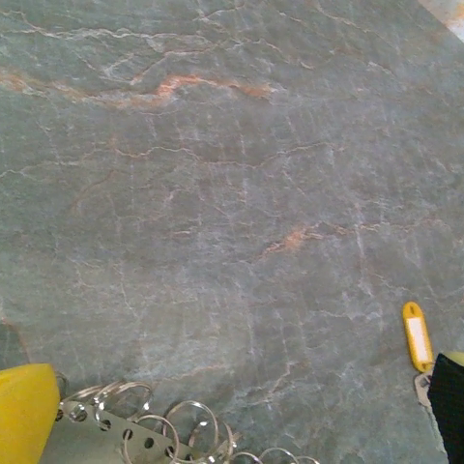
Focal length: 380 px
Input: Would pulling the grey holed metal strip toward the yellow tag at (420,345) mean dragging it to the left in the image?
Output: no
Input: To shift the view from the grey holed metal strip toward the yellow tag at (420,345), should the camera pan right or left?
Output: right
